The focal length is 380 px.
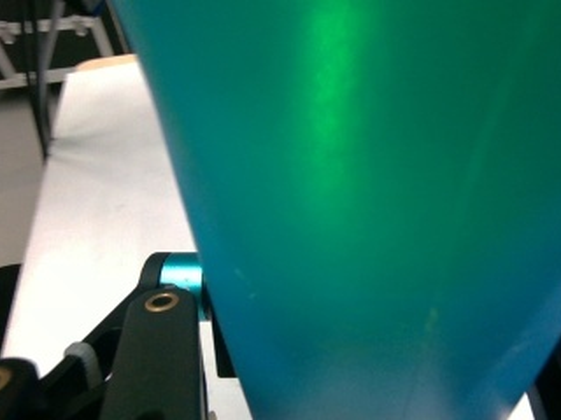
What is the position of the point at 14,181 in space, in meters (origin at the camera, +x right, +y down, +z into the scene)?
(-1.002, -0.109, 1.505)

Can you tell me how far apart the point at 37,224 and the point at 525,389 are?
309mm

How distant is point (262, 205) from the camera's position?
4.6 centimetres

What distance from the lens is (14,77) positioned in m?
1.819

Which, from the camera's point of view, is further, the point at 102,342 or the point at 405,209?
the point at 102,342

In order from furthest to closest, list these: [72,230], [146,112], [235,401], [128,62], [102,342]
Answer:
[128,62] > [146,112] > [72,230] > [235,401] > [102,342]

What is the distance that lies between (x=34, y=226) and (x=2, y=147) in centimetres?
173.4

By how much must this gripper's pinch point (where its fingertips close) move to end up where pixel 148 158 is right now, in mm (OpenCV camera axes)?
(-130, -53, 225)

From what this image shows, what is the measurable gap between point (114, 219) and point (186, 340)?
24.0 centimetres

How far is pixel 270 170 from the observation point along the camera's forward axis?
42 millimetres

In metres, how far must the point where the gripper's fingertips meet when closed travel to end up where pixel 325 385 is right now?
0.054

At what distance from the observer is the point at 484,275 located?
1.82 inches

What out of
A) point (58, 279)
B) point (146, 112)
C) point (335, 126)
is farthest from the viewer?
point (146, 112)

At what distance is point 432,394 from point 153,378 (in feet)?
0.147

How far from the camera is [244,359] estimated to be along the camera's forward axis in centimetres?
6.9

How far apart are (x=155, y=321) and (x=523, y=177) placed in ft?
0.210

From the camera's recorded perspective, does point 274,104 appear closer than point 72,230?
Yes

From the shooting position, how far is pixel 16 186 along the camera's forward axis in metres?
1.480

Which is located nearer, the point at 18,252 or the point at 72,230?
the point at 72,230

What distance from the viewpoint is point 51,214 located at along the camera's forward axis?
0.956 ft

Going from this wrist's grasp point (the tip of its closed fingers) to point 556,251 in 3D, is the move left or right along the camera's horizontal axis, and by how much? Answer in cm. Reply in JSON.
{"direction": "right", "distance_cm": 1.8}

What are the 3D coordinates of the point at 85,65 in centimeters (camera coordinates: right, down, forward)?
(-24.7, -18.3, 49.8)

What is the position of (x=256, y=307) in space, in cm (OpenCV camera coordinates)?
(-0.3, 1.5, 5.7)

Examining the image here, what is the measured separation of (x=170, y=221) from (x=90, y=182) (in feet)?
0.291

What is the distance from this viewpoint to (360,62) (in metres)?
0.035

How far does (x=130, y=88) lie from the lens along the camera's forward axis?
438 millimetres

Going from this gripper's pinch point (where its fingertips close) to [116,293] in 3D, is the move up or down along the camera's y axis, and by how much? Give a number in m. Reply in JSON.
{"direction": "down", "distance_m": 0.042}
